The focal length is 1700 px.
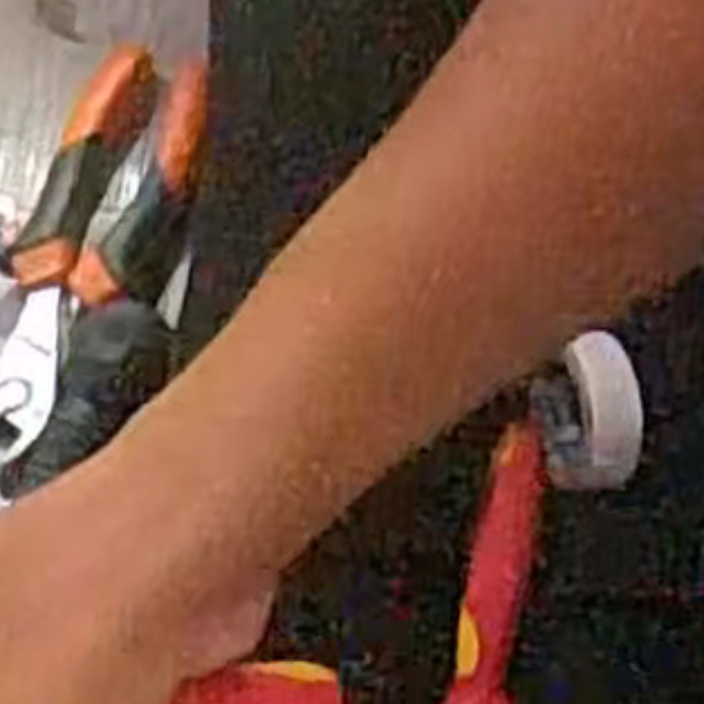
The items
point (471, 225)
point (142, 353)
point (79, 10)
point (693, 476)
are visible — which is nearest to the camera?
point (471, 225)

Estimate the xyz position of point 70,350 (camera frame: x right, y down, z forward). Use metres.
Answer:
(-0.102, 0.000, 0.623)

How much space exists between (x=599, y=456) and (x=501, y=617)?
59 mm

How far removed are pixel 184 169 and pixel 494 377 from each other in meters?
0.289

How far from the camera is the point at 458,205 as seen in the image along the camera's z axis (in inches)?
14.66

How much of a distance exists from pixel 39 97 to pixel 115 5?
54 mm

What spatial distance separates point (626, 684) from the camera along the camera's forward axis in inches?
20.67

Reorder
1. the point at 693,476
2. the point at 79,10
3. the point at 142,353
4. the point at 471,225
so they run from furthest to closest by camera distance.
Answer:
1. the point at 79,10
2. the point at 142,353
3. the point at 693,476
4. the point at 471,225

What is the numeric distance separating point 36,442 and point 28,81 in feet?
0.575

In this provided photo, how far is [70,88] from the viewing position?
70.1 centimetres

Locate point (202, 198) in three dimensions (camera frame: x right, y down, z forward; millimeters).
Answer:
(-56, -58, 641)

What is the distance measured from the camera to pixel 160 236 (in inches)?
25.09

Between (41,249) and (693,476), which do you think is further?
(41,249)

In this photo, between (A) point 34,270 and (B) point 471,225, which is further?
(A) point 34,270

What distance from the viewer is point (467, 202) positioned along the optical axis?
0.374 metres

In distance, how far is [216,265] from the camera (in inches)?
24.94

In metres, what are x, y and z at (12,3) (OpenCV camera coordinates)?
(-0.145, -0.149, 0.729)

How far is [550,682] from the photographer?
0.531 m

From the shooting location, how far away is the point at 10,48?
71.7 centimetres

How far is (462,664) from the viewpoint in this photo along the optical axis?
526 mm

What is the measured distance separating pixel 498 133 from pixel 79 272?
0.967 feet

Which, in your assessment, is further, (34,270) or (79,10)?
(79,10)

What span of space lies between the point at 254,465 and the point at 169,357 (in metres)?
0.278
